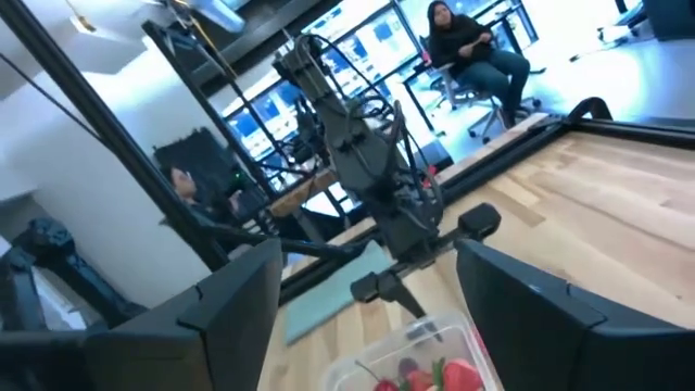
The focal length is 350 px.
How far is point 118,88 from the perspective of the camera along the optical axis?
11.336ft

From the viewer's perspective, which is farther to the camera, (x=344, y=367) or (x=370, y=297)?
(x=370, y=297)

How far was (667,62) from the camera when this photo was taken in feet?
8.510

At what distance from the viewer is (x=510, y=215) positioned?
0.554 meters

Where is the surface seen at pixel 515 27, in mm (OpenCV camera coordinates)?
(1948, -1917, 4033)

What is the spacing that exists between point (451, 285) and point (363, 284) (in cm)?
16.2

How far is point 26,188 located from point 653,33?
5.717 m

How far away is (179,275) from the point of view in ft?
11.430

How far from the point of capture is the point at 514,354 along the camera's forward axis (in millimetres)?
80

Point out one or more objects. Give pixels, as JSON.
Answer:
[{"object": "seated person", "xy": [468, 49]}]

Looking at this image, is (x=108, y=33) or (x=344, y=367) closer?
(x=344, y=367)

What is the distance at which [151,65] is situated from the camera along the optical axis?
3484 millimetres

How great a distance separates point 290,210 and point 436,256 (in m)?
1.526

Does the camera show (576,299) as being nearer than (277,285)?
Yes

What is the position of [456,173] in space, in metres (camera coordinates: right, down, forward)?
(0.249, -0.049, 0.793)

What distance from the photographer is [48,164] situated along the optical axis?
3156 millimetres

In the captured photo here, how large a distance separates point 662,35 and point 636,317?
418.1 centimetres

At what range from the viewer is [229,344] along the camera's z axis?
6.6 cm
